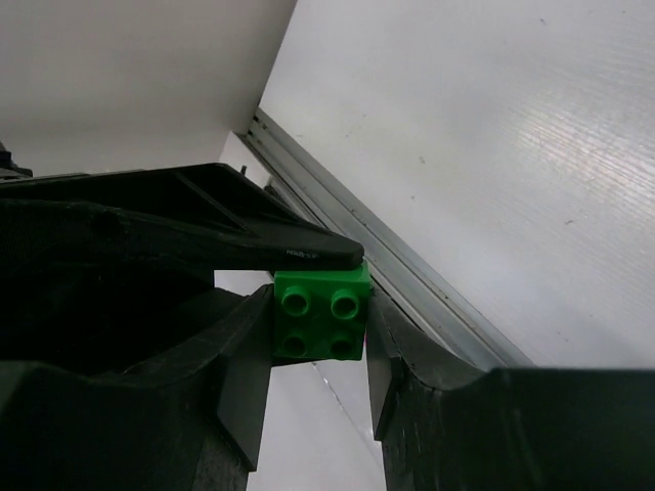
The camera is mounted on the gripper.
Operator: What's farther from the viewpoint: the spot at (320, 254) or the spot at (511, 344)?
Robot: the spot at (511, 344)
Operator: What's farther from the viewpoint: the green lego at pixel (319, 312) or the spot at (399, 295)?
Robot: the spot at (399, 295)
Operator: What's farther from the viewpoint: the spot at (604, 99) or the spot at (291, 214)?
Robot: the spot at (604, 99)
